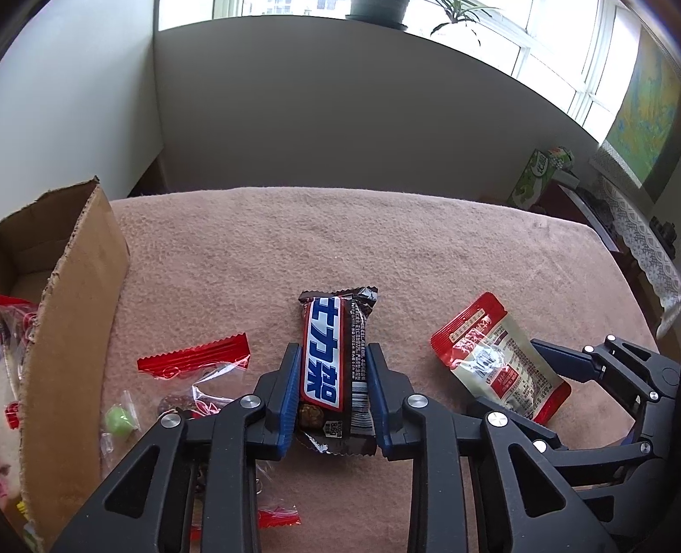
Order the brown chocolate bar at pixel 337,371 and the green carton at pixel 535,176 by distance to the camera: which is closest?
The brown chocolate bar.

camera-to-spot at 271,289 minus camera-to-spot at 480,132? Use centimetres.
-46.6 cm.

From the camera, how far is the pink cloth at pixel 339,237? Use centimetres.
18.6 cm.

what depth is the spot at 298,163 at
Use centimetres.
64.0 cm.

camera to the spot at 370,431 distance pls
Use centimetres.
9.7 cm.

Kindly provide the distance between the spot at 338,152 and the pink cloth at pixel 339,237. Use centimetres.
53.4 cm.

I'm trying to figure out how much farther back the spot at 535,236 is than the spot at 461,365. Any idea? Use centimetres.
11.4 cm.

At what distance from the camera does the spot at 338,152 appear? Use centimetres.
63.5 cm.

